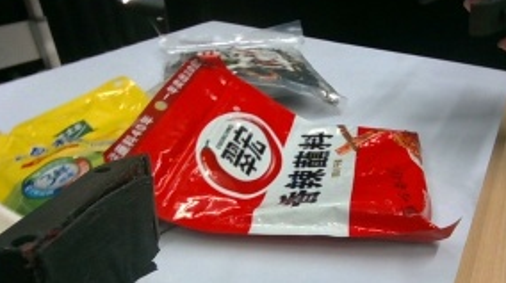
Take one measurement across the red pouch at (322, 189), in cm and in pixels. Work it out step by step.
True size ≈ 21.1 cm
Opposite edges: (138, 118), (445, 237)
Size in the image = √((445 - 138)² + (237 - 118)²) = 329 px
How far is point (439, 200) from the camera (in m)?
0.280
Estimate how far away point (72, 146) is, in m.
0.283
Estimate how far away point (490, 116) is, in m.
0.396
